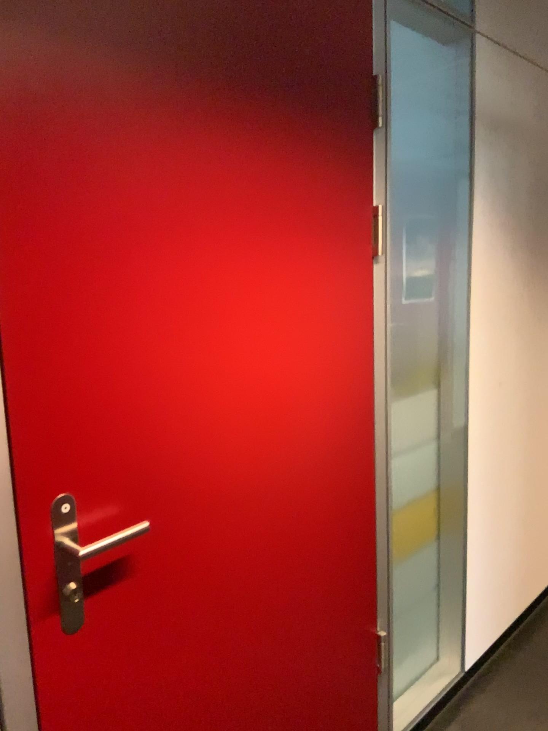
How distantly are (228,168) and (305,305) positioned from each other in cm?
35

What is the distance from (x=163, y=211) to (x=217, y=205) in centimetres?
13

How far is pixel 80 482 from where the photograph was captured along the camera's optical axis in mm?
995

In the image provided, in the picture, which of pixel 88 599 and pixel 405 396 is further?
pixel 405 396

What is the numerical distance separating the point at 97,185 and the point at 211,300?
301 mm

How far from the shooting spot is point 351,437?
1530 mm

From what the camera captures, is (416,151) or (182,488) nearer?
(182,488)

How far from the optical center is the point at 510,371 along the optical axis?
2.12m

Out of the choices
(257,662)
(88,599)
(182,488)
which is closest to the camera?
(88,599)

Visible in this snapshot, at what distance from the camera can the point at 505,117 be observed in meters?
2.06

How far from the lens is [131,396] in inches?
41.5

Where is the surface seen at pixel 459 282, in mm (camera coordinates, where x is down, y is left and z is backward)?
(-238, -593, -1949)

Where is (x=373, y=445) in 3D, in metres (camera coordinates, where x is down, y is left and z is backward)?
(0.23, -0.27, -1.62)

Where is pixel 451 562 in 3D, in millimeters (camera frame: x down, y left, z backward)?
(688, -598, -2059)

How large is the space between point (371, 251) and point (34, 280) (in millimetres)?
872

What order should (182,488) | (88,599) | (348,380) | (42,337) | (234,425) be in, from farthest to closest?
1. (348,380)
2. (234,425)
3. (182,488)
4. (88,599)
5. (42,337)

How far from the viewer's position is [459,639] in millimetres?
2109

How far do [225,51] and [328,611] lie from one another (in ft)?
4.16

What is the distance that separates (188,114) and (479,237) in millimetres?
1314

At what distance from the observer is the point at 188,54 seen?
1.08 m

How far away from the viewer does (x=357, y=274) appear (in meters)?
1.49

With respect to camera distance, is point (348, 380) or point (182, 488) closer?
point (182, 488)

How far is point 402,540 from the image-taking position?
77.3 inches
